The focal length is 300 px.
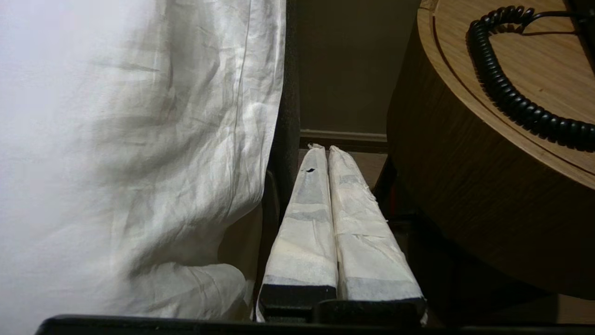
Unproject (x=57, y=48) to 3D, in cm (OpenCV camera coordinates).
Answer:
(-13.1, -6.7, 16.4)

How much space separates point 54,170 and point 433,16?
0.34m

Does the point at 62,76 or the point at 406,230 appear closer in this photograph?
the point at 62,76

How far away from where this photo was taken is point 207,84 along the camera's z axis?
22.7 cm

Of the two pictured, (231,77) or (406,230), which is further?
(406,230)

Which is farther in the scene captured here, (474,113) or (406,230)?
(406,230)

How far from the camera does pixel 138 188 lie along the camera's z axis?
0.17m

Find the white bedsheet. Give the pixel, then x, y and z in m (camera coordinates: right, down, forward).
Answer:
[139,154], at (-0.092, -0.010, 0.174)

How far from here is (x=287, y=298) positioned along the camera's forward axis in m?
0.07

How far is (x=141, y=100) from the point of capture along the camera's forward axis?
0.580 ft

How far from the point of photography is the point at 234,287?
0.25m

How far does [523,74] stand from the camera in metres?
0.26

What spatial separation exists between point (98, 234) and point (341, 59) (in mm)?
601

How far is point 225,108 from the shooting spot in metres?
0.24

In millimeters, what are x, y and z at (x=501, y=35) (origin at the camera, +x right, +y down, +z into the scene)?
(191, -129, 290)

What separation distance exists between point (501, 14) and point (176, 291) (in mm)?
355

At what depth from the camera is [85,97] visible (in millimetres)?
161

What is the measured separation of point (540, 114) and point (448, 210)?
12.5 cm
